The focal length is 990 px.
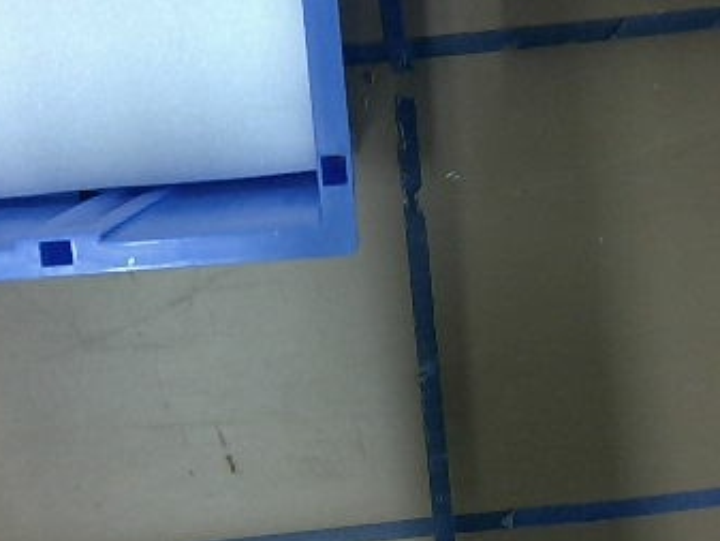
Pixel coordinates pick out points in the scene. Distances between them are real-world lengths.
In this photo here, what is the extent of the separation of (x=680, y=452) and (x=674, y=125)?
0.163 m

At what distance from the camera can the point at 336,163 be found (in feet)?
1.083

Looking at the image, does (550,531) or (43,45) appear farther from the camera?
(550,531)

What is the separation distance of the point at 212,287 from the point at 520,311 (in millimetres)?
148

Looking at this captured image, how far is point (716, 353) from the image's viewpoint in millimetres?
480

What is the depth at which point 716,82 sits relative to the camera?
0.451 metres

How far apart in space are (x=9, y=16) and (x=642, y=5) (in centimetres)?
27.9

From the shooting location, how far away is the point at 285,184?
433 millimetres

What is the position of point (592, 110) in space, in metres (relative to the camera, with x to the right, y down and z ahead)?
(0.108, -0.075, 0.455)

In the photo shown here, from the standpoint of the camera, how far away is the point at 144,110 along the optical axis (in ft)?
1.409

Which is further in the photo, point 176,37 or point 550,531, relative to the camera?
point 550,531

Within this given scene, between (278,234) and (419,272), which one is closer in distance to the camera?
(278,234)

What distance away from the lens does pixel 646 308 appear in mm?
476

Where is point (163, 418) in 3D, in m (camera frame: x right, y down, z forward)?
(-0.096, 0.072, 0.490)

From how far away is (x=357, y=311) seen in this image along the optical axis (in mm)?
477

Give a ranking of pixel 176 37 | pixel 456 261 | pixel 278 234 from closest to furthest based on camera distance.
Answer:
pixel 278 234 < pixel 176 37 < pixel 456 261

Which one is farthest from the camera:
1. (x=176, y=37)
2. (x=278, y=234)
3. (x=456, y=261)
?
(x=456, y=261)

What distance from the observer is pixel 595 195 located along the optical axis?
18.26 inches

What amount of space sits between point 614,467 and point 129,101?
292mm

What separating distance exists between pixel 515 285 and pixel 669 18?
14.3cm

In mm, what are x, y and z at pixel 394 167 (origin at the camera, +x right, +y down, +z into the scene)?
(16, -48, 462)

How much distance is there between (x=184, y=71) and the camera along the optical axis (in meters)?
0.426
